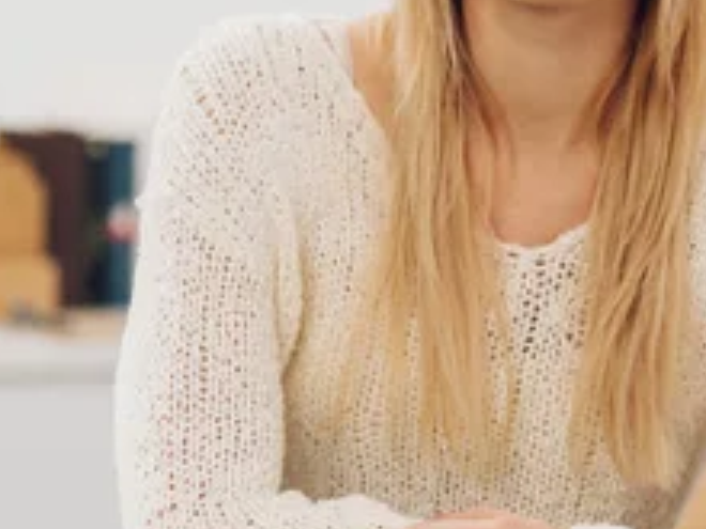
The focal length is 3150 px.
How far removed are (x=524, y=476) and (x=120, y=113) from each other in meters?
1.86

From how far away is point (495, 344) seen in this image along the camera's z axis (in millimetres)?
2351

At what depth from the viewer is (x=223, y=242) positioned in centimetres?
228

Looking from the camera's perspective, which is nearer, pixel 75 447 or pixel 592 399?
pixel 592 399

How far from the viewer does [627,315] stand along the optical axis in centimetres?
235

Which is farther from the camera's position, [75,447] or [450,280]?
[75,447]

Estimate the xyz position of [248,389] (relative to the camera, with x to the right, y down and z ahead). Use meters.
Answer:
(-0.07, 0.09, 2.23)

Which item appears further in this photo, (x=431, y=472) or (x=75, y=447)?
(x=75, y=447)

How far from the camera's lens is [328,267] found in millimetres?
2351

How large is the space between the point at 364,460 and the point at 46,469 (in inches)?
54.8

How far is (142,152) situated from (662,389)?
1.85m

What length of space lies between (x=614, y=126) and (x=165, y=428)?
1.43 feet

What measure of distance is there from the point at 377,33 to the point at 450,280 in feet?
0.72

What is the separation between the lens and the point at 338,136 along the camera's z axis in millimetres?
2371

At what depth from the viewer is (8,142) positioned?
4038 mm

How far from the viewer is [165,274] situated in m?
2.26

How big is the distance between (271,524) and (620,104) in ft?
1.54

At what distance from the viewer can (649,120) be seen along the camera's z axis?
238 cm

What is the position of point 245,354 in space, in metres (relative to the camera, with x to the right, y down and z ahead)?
(-0.08, 0.06, 2.24)

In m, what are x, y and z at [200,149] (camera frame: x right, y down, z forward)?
(-0.11, -0.08, 2.32)

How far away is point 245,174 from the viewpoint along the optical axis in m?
2.33
